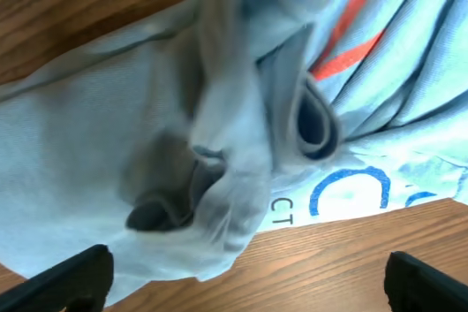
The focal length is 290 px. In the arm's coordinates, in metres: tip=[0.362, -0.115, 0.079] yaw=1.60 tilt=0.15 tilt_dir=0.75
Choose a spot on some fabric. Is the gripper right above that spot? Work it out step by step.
Fabric: at (172, 144)
Spot straight below the gripper: (239, 182)
Offset right in the image ≈ -0.032 m
Offset up in the image ≈ 0.009 m
Image right, in the arm's axes = (cos(yaw), sin(yaw)) = (cos(1.60), sin(1.60)) = (-0.029, 1.000)
Image up, in the arm's axes = (-sin(yaw), cos(yaw)) = (-1.000, -0.029)
Move = offset right × image right + offset up × image up = -0.032 × (-0.029, 1.000) + 0.009 × (-1.000, -0.029) = (-0.008, -0.032) m
Target = tip + move = (0.362, -0.115) + (-0.008, -0.032) = (0.354, -0.147) m
Length of the move = √((-0.008)² + (-0.032)²) = 0.033 m
Lined up (within 0.02 m)? 0.033 ≥ 0.02, so no
